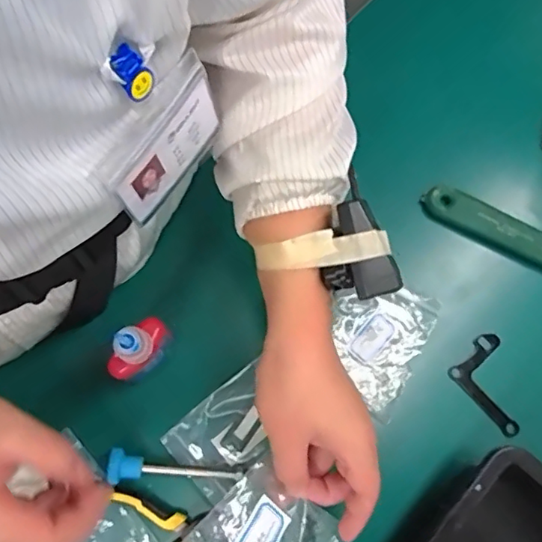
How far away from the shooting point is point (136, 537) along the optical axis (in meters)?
0.480

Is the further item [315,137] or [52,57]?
[315,137]

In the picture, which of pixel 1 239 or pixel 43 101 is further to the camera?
pixel 1 239

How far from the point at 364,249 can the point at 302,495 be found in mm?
198

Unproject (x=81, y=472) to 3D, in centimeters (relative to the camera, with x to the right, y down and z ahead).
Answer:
(-13.2, 14.1, 38.6)

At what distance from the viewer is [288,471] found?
0.411 metres

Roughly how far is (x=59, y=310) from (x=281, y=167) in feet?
0.700

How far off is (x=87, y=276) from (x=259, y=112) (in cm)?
17.7

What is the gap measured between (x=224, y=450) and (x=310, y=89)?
316mm

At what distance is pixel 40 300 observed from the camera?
406 millimetres

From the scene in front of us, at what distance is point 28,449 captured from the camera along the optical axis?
0.357 metres

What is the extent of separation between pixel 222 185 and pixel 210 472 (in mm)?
254

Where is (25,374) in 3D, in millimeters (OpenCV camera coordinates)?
(-232, 98, 520)

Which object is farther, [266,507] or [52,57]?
[266,507]

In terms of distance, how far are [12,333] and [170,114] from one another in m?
0.221

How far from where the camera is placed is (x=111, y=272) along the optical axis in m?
0.435

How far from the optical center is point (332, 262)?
391 millimetres

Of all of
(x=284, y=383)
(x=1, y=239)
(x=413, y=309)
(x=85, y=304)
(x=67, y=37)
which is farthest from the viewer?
(x=413, y=309)

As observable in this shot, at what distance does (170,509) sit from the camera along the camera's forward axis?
0.484m

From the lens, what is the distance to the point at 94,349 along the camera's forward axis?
56.0 centimetres

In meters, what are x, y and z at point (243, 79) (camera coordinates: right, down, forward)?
(-0.019, -0.136, 0.395)

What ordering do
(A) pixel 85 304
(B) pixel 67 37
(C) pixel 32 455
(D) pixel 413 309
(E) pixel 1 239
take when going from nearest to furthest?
(B) pixel 67 37, (E) pixel 1 239, (C) pixel 32 455, (A) pixel 85 304, (D) pixel 413 309

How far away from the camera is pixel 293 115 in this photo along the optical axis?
0.388 metres
